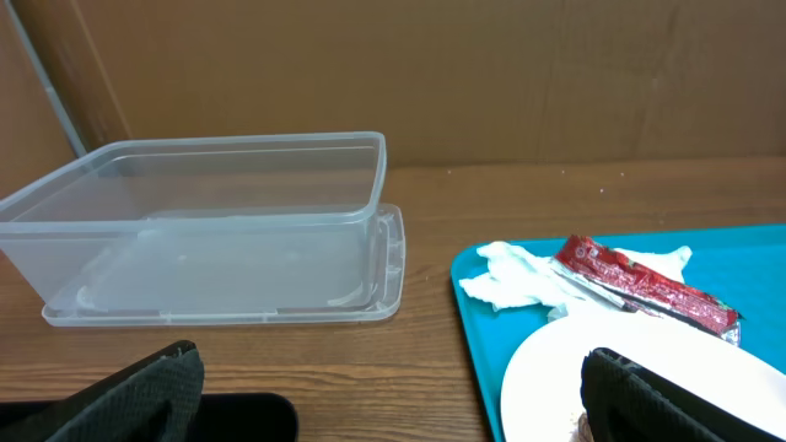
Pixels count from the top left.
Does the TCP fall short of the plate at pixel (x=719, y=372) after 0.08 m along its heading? yep
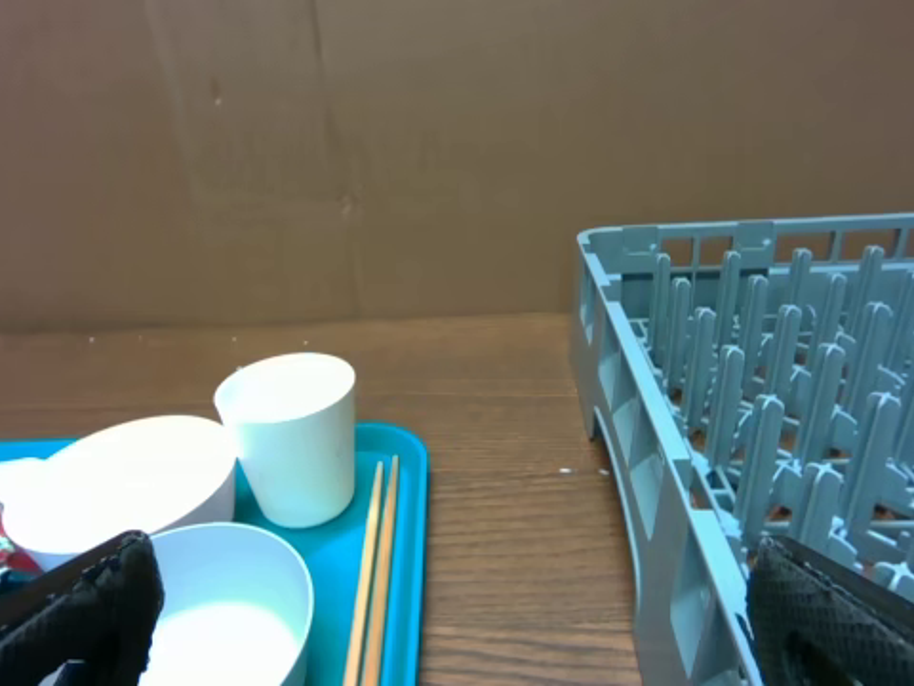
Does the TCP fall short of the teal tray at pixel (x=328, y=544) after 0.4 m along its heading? nope
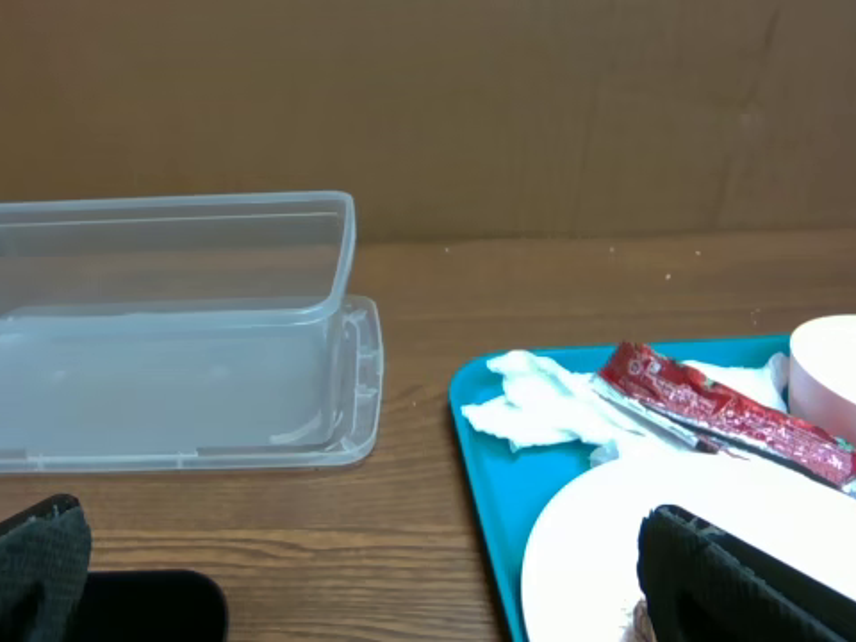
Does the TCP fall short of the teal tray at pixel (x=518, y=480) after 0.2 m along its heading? nope
